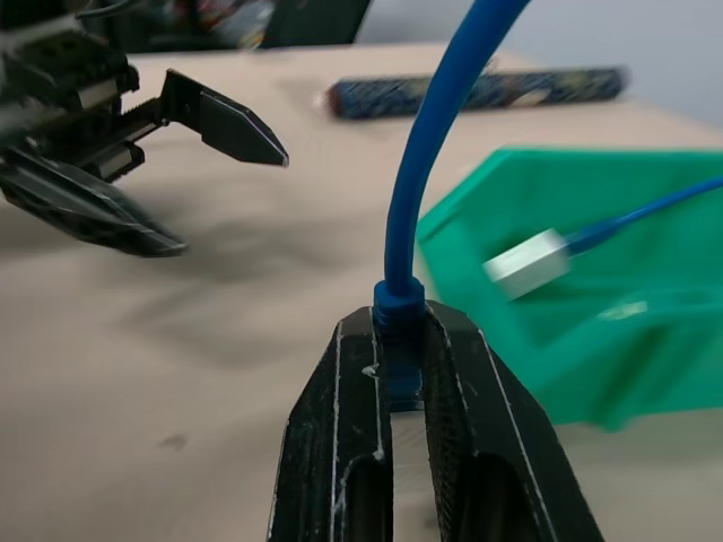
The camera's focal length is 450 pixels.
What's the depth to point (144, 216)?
~0.166 metres

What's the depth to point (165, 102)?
~0.228 metres

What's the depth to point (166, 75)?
~0.221 metres

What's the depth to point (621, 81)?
~0.513 metres

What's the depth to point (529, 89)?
~0.476 metres

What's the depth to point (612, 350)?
~0.140 metres

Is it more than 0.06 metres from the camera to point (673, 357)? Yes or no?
Yes

